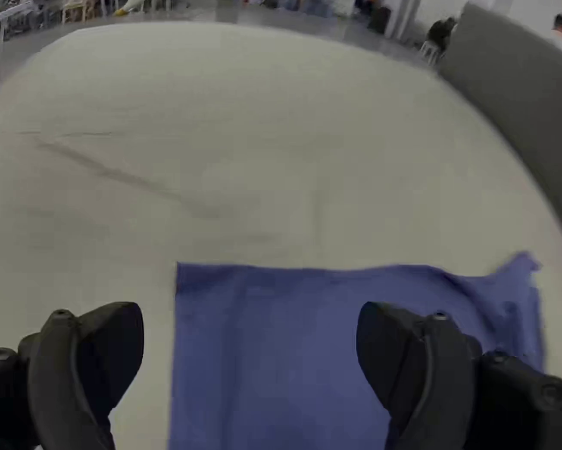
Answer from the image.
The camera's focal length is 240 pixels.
How much is the distance from the spot at (x=135, y=120) to the spot at (x=306, y=318) in cm?
Answer: 39.8 centimetres
Pick the nearer of the spot at (x=306, y=318) and the spot at (x=180, y=194).
Answer: The spot at (x=306, y=318)
Please report the distance between the lens and the spot at (x=438, y=294). Use cm.
Answer: 27.0 centimetres
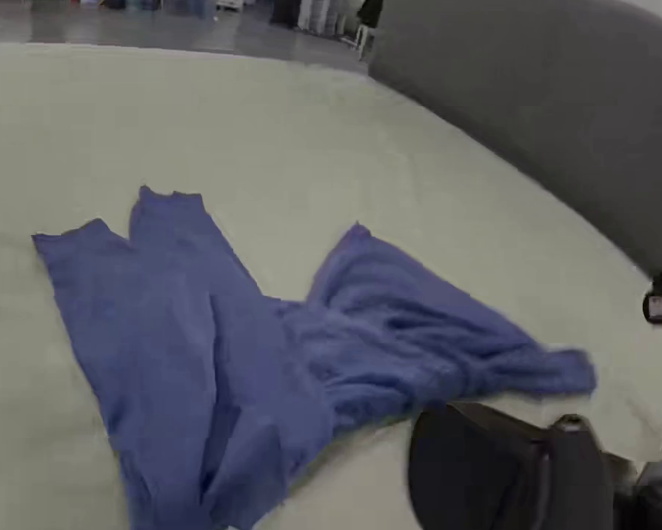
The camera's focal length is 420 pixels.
How much is the distance from the spot at (x=213, y=528) to the spot at (x=392, y=93) in cm?
Answer: 142.2 centimetres
Pick the nearer of the spot at (x=67, y=121) and the spot at (x=546, y=187).
Answer: The spot at (x=67, y=121)
Please report the distance between the lens and the spot at (x=392, y=93). Use cm.
Answer: 140.1 centimetres
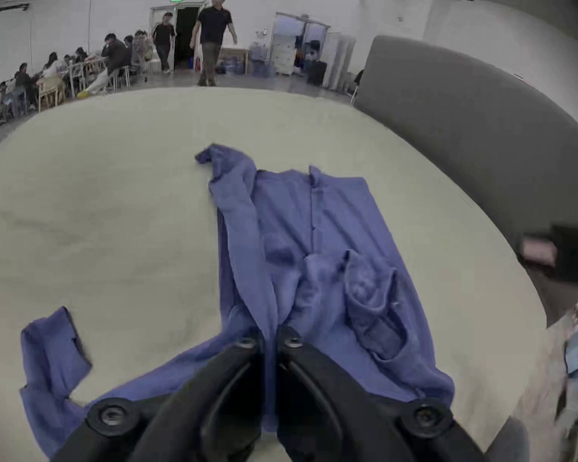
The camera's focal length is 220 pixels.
How much is the distance from the spot at (x=332, y=318) to the spot at (x=339, y=193) in cm?
Answer: 25.6 centimetres
Pick the nearer of the spot at (x=163, y=69) and the spot at (x=318, y=341).
Answer: The spot at (x=318, y=341)
Please report the distance between the lens and the spot at (x=369, y=179). Use cm.
Answer: 47.2 centimetres
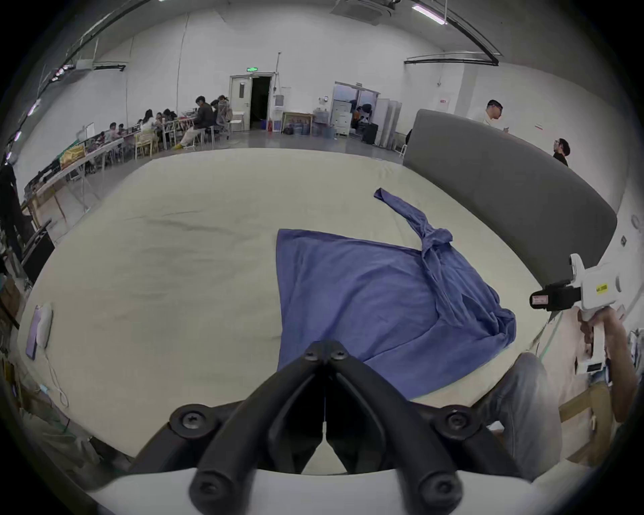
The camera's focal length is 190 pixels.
How much is the distance from the spot at (x=387, y=192) to the spot at (x=373, y=207) in cm?
Answer: 12.4 centimetres
Pick the nearer of the spot at (x=373, y=207) and the spot at (x=411, y=112).
Answer: The spot at (x=373, y=207)
Please report the distance between the lens and the spot at (x=387, y=192). Use cm.
Answer: 67.5 centimetres
